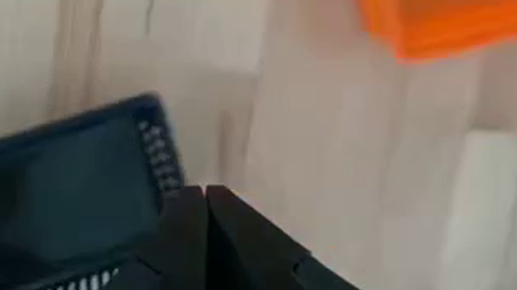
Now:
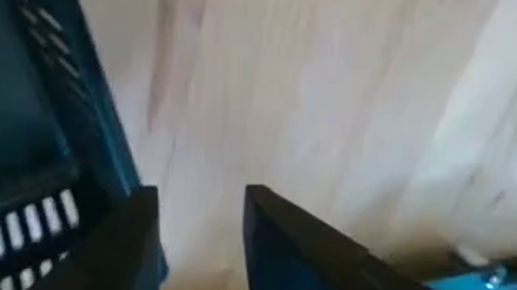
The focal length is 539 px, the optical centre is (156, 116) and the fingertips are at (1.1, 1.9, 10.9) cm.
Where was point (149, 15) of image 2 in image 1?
[213, 152]
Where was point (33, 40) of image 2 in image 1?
[150, 158]
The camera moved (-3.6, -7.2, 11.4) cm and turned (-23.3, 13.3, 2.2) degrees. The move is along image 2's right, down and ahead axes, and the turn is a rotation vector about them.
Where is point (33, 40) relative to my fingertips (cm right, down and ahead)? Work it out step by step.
In image 1: (150, 158)
Lens distortion: small
Corrected for the turn = (150, 158) rotated by (23.3, -13.3, -2.2) degrees = (14, -68)
Disparity in y = -68 − 40 = -108 px
Pixels from centre = -68 − 116 = -184 px
Depth = (focal length × move down − pixels from centre × move ahead) / disparity = (539 × (-7.2) − (-184) × 11.4) / (-108) = (-3880.8 − (-2097.6)) / (-108) = -1783.2 / (-108) = 16.5 cm
Right of the camera = (x − centre x) × depth / focal length = (33 − 156) × 16.5 / 539 = -3.8 cm
Down from the camera = (y − centre y) × depth / focal length = (40 − 116) × 16.5 / 539 = -2.3 cm
Offset = (right, down, depth) − fingertips = (-3.8, -2.3, 16.5) − (1.1, 1.9, 10.9) = (-4.9, -4.2, 5.6) cm
Would the fingertips close on that exact spot? no
